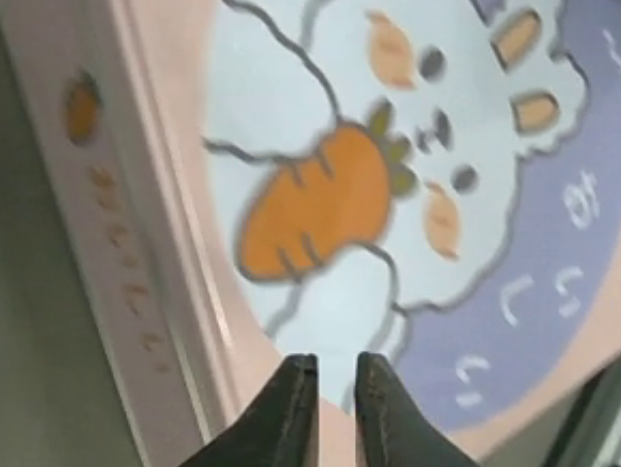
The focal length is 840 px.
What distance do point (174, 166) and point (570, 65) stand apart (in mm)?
137

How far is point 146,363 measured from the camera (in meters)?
0.20

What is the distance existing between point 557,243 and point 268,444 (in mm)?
171

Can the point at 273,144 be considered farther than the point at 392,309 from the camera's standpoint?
No

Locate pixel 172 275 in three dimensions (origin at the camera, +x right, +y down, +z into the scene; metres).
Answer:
(-0.029, 0.009, 0.176)

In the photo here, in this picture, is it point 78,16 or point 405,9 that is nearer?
point 78,16

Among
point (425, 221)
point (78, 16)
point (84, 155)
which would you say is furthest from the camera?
point (425, 221)

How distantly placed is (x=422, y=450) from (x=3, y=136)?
140 millimetres

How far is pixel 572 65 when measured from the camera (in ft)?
0.82

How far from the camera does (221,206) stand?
0.17m

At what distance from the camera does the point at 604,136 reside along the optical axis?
0.860ft

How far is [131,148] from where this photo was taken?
167mm

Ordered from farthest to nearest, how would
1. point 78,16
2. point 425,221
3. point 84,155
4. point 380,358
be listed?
point 425,221 > point 84,155 > point 78,16 > point 380,358

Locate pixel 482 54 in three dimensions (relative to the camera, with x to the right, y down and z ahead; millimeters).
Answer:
(46, -47, 223)

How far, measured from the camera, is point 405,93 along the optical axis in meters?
0.21

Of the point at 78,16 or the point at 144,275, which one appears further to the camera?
the point at 144,275

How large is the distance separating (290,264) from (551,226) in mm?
97

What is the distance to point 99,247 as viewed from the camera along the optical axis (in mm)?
202

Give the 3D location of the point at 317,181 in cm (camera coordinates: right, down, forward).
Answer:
(0.2, -1.2, 19.0)

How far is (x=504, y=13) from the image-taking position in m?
0.23

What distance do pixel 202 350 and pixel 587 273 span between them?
139 mm

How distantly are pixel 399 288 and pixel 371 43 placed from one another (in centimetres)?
5.9

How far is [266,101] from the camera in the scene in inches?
7.07
